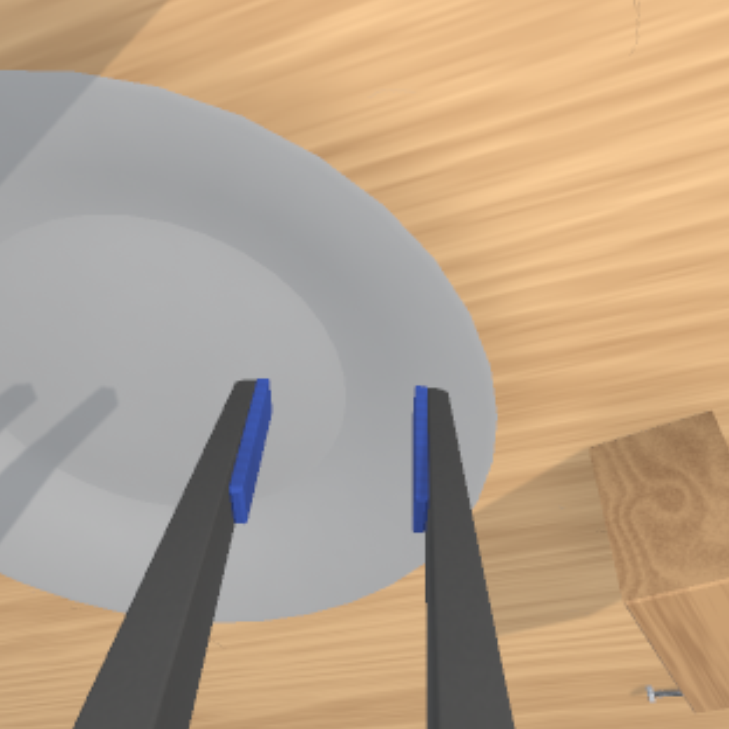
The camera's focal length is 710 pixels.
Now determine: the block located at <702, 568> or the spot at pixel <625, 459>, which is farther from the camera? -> The spot at pixel <625, 459> is the farther one.
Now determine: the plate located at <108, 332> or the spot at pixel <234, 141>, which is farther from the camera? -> The plate located at <108, 332> is the farther one.
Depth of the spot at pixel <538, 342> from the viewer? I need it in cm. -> Estimated at 24.1 centimeters.
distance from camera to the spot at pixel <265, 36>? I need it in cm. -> Looks like 18.0 centimeters.
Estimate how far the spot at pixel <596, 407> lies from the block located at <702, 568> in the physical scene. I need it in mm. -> It's about 62 millimeters.
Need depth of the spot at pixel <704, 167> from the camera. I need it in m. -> I'd estimate 0.193 meters.
